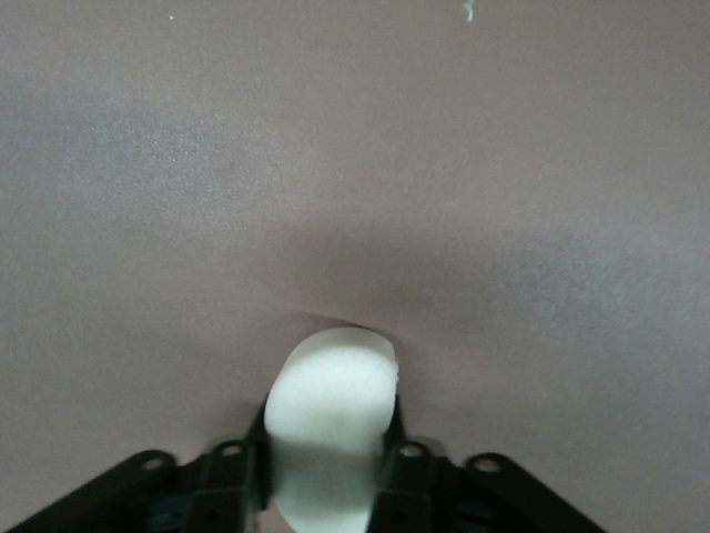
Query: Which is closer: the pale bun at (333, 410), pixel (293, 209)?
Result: The pale bun at (333, 410)
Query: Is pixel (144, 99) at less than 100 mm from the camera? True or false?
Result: False
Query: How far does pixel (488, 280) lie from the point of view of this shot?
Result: 158 mm
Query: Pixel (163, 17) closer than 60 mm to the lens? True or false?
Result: False
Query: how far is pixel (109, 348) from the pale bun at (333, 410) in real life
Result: 89 mm
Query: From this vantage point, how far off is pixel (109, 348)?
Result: 157 mm
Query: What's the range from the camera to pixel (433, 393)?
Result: 162 mm
